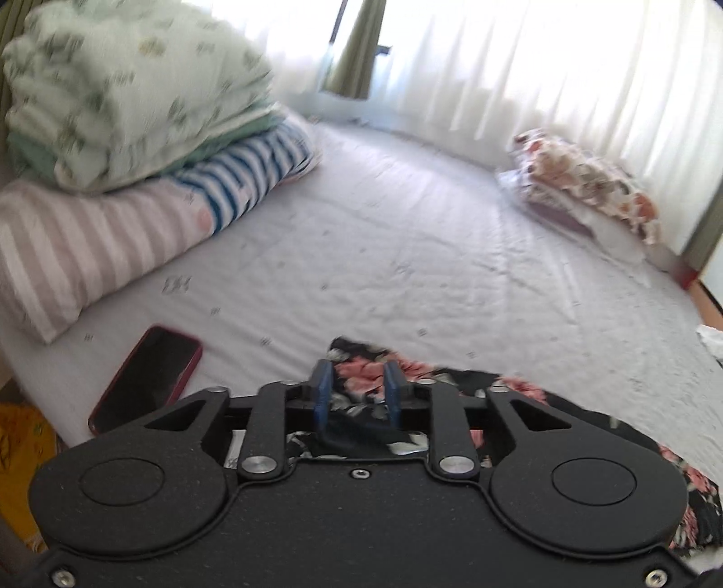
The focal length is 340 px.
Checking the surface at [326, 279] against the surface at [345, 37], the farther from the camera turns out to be the surface at [345, 37].
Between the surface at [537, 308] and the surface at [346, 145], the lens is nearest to the surface at [537, 308].
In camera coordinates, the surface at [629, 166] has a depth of 125.4 centimeters.
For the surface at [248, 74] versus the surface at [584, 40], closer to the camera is the surface at [248, 74].
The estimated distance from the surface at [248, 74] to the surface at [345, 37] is 113.4 centimeters.
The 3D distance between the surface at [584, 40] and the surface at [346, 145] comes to 130.5 centimeters.
